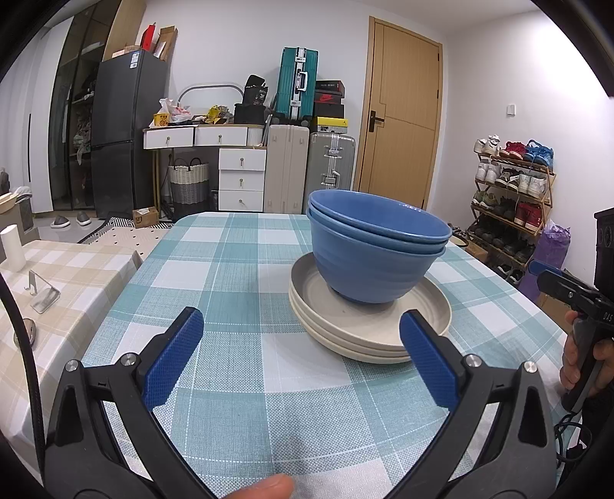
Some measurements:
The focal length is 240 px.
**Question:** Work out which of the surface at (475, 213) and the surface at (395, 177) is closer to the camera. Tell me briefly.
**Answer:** The surface at (475, 213) is closer to the camera.

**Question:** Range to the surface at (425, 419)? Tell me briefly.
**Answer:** About 0.16 m.

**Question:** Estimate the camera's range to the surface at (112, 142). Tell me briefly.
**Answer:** That's 1.69 m.

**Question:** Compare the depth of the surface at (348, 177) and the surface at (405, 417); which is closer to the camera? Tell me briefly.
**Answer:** It's the surface at (405, 417).

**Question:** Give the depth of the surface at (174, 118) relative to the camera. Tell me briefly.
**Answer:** It's about 1.79 m away.

